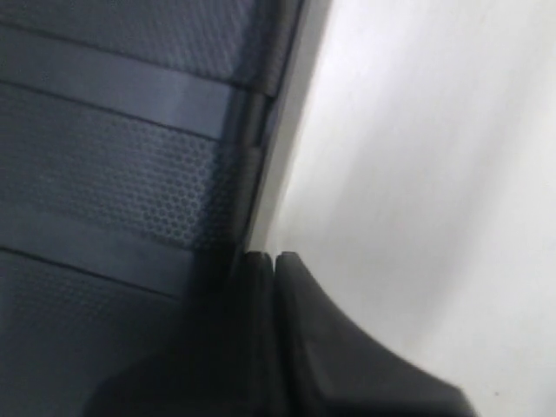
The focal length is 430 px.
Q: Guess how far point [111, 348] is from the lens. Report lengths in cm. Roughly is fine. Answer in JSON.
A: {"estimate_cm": 11}
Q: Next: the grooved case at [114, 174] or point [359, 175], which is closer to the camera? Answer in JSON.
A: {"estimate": "grooved case at [114, 174]"}
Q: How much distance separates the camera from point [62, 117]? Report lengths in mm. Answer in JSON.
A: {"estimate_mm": 94}
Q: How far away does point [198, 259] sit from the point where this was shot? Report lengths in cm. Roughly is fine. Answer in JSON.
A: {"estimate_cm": 10}
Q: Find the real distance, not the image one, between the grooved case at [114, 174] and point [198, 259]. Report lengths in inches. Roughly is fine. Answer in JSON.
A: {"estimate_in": 1}
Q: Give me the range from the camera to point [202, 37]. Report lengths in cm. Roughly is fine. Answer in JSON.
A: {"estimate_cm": 9}
